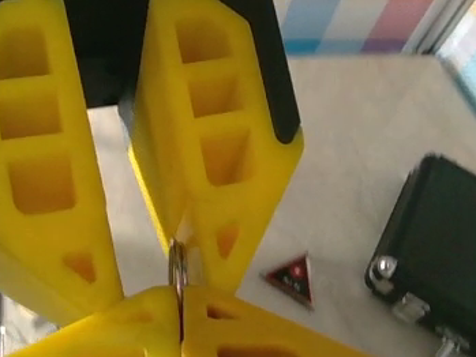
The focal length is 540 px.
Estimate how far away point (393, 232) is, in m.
0.598
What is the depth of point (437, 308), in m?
0.552
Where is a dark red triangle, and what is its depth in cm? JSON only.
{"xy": [289, 278], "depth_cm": 60.1}
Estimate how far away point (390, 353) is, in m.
0.569
